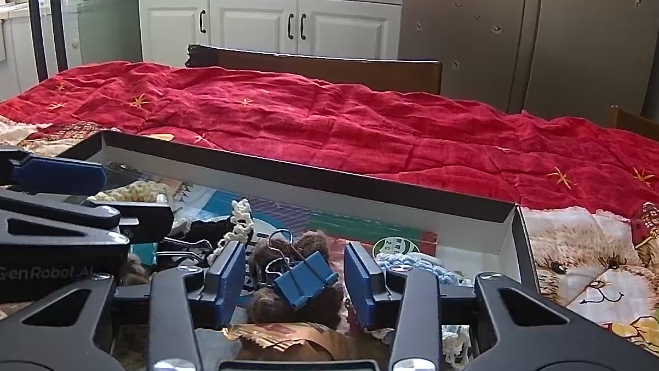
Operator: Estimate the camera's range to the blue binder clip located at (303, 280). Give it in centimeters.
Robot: 17.3
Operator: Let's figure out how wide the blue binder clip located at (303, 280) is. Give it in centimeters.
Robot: 1.7
